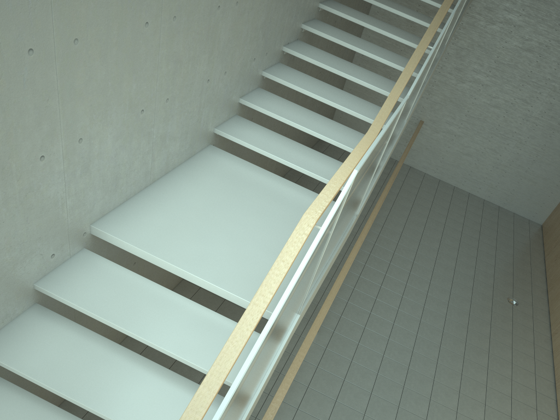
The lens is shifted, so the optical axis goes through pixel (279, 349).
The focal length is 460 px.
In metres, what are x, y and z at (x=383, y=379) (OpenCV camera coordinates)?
(1.15, 0.34, 5.20)

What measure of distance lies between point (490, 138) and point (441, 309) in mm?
4406

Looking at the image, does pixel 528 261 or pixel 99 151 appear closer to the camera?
pixel 99 151

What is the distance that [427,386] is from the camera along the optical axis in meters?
5.31

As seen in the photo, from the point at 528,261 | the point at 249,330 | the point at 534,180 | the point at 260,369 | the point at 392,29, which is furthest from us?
the point at 534,180

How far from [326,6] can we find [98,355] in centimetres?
510

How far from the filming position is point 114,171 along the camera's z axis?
314 centimetres

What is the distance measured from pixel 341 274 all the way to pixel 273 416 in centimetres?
203

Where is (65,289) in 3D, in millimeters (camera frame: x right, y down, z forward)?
(-1352, -375, 2927)

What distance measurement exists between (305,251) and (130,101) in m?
1.57

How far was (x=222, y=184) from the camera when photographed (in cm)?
399

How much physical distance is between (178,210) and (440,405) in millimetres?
3467

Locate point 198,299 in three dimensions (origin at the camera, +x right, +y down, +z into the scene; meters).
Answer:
(-0.92, -0.56, 5.26)

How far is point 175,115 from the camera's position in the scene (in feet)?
11.7

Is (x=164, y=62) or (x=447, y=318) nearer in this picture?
(x=164, y=62)

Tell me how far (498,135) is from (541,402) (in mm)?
5502

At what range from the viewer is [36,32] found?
2.09 meters

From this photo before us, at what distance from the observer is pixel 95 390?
2.69 metres

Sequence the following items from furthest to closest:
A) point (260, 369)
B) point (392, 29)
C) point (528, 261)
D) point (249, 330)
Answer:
1. point (528, 261)
2. point (392, 29)
3. point (260, 369)
4. point (249, 330)

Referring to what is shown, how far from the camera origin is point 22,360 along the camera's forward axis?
269 centimetres

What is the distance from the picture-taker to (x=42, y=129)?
2.38m

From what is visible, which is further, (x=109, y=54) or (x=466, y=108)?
(x=466, y=108)

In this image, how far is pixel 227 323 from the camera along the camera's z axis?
3108 millimetres
